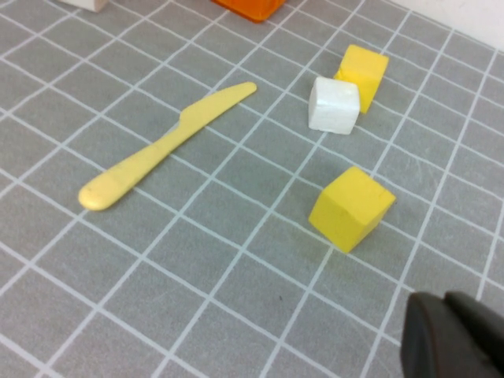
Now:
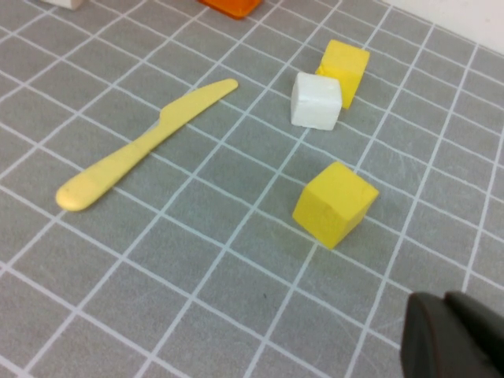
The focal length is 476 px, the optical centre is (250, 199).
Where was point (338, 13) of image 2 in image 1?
[357, 17]
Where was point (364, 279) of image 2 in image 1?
[379, 284]
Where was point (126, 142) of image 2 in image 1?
[146, 144]
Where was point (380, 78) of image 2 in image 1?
[398, 83]
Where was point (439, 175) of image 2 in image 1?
[455, 181]
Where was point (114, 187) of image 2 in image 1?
[134, 188]
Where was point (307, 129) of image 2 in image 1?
[324, 133]
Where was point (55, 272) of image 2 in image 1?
[77, 270]
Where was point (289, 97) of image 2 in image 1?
[307, 101]
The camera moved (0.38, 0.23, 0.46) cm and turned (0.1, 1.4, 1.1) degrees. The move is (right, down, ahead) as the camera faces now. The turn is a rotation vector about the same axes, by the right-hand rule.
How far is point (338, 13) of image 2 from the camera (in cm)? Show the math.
Same point in image 1: (357, 17)
Lens distortion: small
Corrected for the turn = (357, 17) rotated by (-0.1, -1.4, -1.1) degrees = (341, 17)
Shift in y = 17 − 13 = 4 px, too small to triangulate
Depth by eye ≈ 49.2 cm
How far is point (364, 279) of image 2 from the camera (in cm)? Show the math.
Same point in image 1: (379, 284)
Lens distortion: small
Corrected for the turn = (379, 284) rotated by (-0.1, -1.4, -1.1) degrees = (368, 282)
Shift in x = 368 − 364 = 4 px, too small to triangulate
Depth by eye ≈ 30.7 cm
